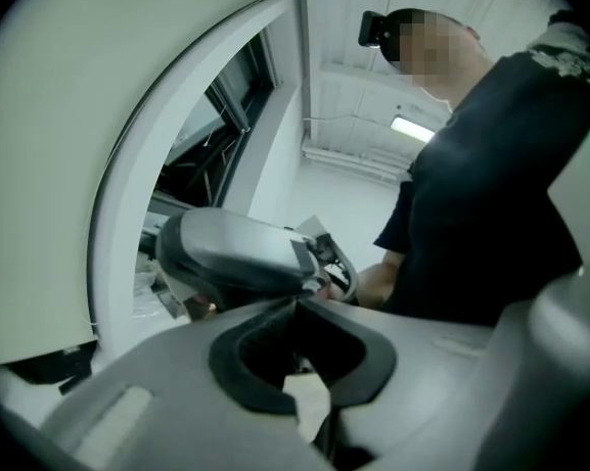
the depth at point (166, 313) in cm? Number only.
66
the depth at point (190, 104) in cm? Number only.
34
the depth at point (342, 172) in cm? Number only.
245
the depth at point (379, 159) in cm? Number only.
204
